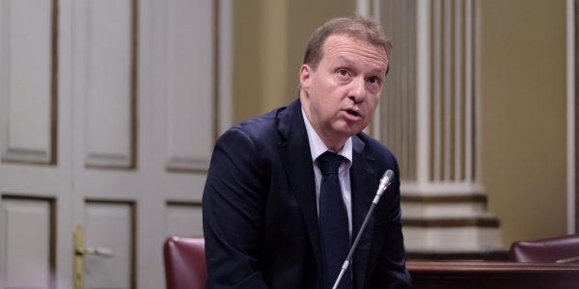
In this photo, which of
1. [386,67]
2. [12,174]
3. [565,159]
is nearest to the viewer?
[386,67]

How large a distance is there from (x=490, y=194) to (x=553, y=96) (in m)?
0.57

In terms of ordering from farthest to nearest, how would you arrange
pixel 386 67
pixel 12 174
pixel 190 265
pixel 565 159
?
pixel 565 159 → pixel 12 174 → pixel 190 265 → pixel 386 67

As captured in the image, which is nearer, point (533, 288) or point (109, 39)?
point (533, 288)

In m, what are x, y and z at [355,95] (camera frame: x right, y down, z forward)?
(0.13, -0.10, 4.43)

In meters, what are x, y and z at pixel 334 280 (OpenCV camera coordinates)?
(0.09, 0.28, 4.45)

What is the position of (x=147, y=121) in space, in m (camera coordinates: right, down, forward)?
(-0.64, -0.10, 9.84)

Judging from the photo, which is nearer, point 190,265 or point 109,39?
point 190,265

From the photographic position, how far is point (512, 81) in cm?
977

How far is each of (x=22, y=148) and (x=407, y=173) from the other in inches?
77.2

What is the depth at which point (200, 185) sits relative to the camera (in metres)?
10.3

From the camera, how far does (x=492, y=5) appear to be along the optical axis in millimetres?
9773

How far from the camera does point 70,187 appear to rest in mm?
8906

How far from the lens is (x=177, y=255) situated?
5.62 meters

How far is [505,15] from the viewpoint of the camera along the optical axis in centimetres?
980

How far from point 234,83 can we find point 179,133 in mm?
656

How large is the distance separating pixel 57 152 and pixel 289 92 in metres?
1.88

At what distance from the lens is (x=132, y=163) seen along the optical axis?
31.6 feet

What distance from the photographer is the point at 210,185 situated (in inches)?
180

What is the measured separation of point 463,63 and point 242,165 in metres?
5.13

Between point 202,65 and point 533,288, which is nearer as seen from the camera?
point 533,288

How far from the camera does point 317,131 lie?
15.5 feet

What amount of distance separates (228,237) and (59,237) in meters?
4.35
